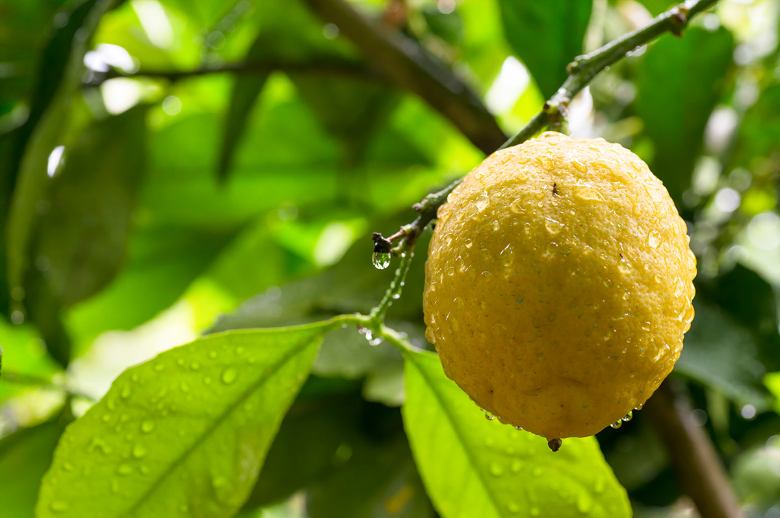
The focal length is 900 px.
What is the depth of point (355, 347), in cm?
33.1
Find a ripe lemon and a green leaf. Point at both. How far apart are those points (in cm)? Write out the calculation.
Ripe lemon: at (559, 284), depth ≈ 21.9 cm
Green leaf: at (93, 207), depth ≈ 40.6 cm
Difference across the image ≈ 17.8 cm
Depth difference = 40.6 - 21.9 = 18.7 cm
Total distance = √(difference across the image² + depth difference²) = √(17.8² + 18.7²) = 25.8 cm
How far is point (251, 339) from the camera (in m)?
0.267
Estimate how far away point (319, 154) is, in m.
0.469
